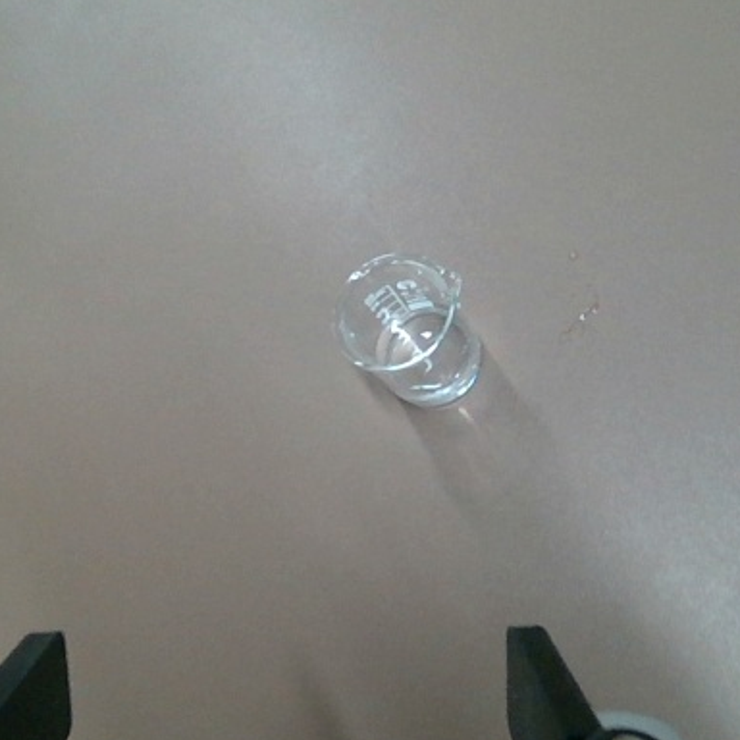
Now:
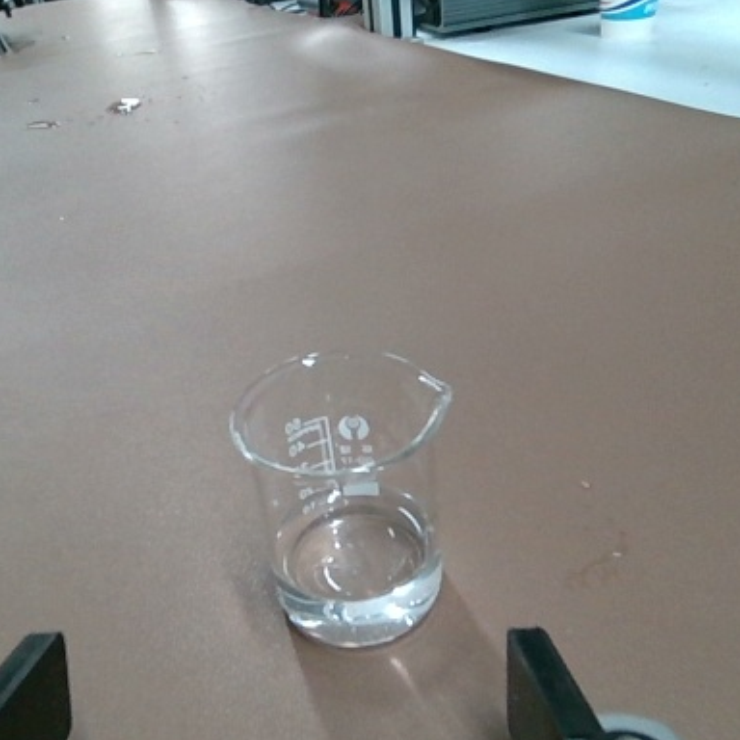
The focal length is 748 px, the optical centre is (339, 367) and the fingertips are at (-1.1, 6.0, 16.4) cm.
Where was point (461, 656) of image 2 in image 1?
[498, 400]
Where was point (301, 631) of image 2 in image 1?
[407, 401]
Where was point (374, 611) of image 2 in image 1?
[450, 392]
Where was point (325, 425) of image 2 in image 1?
[388, 288]
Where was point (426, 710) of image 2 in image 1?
[483, 436]
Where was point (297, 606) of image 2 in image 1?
[402, 390]
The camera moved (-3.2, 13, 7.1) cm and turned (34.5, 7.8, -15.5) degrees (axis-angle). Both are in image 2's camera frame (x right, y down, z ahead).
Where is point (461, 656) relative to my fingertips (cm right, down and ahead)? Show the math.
Match in image 1: (498, 400)
Lens distortion: small
Corrected for the turn = (498, 400) rotated by (-34.5, -7.8, 15.5) degrees = (329, 961)
Disparity in y = 961 - 656 = 305 px
Pixels from centre = 961 - 367 = 594 px
Depth = (focal length × move down - pixels from centre × move ahead) / disparity = (748 × 13 - 594 × 7.1) / 305 = (9724 - 4217.4) / 305 = 5506.6 / 305 = 18.1 cm
Right of the camera = (x - centre x) × depth / focal length = (461 - 339) × 18.1 / 748 = 3.0 cm
Down from the camera = (y - centre y) × depth / focal length = (656 - 367) × 18.1 / 748 = 7.0 cm
Offset = (right, down, depth) - fingertips = (3.0, 7.0, 18.1) - (-1.1, 6.0, 16.4) = (4.1, 1.0, 1.7) cm
Between the fingers? maybe
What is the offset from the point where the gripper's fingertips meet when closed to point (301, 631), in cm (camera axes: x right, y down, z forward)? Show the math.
Match in image 1: (407, 401)
Lens distortion: small
Corrected for the turn = (407, 401) rotated by (-34.5, -7.8, 15.5) degrees = (219, 934)
Disparity in y = 934 - 631 = 303 px
Pixels from centre = 934 - 367 = 567 px
Depth = (focal length × move down - pixels from centre × move ahead) / disparity = (748 × 13 - 567 × 7.1) / 303 = (9724 - 4025.7) / 303 = 5698.3 / 303 = 18.8 cm
Right of the camera = (x - centre x) × depth / focal length = (301 - 339) × 18.8 / 748 = -1.0 cm
Down from the camera = (y - centre y) × depth / focal length = (631 - 367) × 18.8 / 748 = 6.6 cm
Offset = (right, down, depth) - fingertips = (-1.0, 6.6, 18.8) - (-1.1, 6.0, 16.4) = (0.1, 0.6, 2.4) cm
Between the fingers? no
